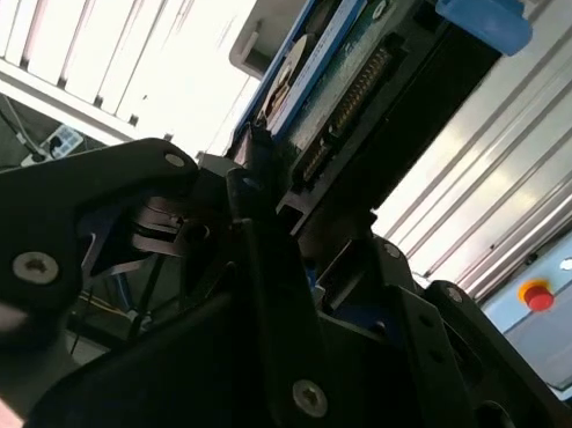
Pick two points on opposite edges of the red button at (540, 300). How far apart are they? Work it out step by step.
Physical span: about 3.1 cm
Edges: (528, 288), (548, 308)
Apparent span = sqrt((548 - 528)^2 + (308 - 288)^2) = 28 px
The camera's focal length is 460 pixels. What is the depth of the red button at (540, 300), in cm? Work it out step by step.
Distance from the camera = focal length * physical span / apparent span = 460 * 3.1 / 28 = 50.9 cm
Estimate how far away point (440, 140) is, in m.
0.48
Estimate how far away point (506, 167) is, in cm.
49.8
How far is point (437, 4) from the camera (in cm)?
9.3
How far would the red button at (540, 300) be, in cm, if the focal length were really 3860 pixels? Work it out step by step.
Distance from the camera = focal length * physical span / apparent span = 3860 * 3.1 / 28 = 427.4 cm
